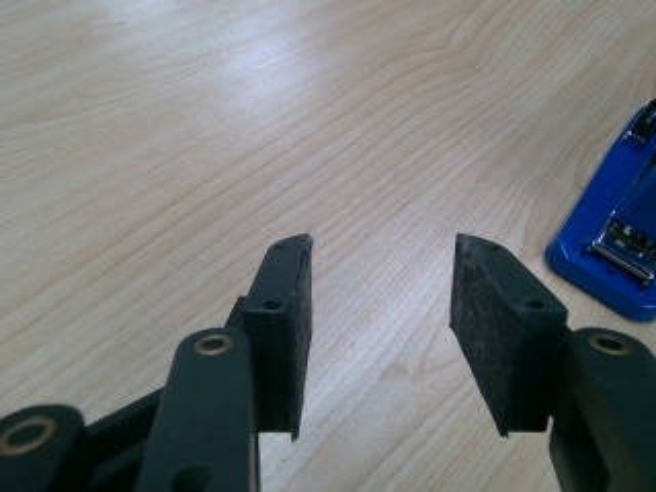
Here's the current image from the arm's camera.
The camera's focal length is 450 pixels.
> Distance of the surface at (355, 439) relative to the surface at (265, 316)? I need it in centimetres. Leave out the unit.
9.8
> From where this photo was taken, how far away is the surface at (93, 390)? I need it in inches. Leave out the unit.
6.4
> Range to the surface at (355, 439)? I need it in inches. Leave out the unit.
6.0
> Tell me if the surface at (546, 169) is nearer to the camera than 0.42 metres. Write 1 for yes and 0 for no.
1
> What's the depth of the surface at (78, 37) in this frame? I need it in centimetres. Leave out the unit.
28.1
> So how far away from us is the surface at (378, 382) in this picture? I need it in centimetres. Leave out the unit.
16.4
